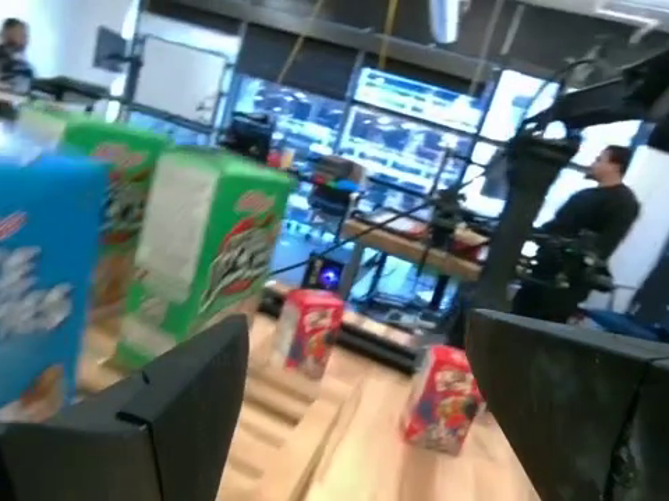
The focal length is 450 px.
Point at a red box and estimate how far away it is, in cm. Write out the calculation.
Position in the image: (443, 398)
Endpoints: (431, 448), (459, 349)
Apparent size = √((459 − 431)² + (448 − 349)²) = 103 px
Physical size ≈ 13.2 cm
Distance from the camera = focal length × physical size ÷ apparent size = 450 × 13.2 ÷ 103 = 57.7 cm
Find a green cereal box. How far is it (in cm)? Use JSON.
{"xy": [128, 146], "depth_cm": 25.5}
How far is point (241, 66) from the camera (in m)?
3.95
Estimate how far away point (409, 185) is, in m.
3.99
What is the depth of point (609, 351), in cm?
6.7
